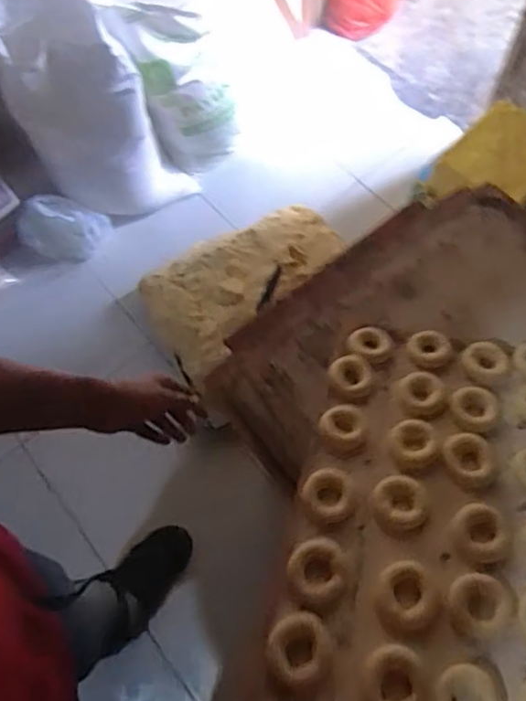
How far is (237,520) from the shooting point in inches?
65.23

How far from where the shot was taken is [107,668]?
145.7cm

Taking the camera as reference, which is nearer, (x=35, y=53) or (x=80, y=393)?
(x=80, y=393)

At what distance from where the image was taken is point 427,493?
80.4 cm

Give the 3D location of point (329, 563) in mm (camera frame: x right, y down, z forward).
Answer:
(80, 236, 756)

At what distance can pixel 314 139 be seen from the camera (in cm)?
186.7

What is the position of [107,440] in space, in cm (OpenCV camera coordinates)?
(-39.1, 21.3, 167.6)

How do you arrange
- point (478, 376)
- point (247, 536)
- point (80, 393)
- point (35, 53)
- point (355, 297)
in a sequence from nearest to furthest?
point (80, 393)
point (478, 376)
point (355, 297)
point (35, 53)
point (247, 536)

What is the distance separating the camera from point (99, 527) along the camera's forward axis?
5.477ft

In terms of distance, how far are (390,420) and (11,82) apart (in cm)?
114.2

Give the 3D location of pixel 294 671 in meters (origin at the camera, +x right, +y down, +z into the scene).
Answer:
(0.036, 0.324, 0.704)

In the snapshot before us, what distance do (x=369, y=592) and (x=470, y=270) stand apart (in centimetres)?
56.6

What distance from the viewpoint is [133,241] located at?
1.83 meters

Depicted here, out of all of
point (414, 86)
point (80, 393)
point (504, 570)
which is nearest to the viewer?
point (80, 393)

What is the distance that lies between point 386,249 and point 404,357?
224mm

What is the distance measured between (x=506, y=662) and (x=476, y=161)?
111.1 centimetres

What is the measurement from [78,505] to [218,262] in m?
0.70

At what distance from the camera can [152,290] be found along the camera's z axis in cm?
171.4

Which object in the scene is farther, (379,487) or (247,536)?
(247,536)

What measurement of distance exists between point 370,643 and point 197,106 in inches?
53.57

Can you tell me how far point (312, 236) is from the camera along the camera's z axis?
65.67 inches

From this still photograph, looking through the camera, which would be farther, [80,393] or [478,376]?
[478,376]

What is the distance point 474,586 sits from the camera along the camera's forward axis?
28.95 inches
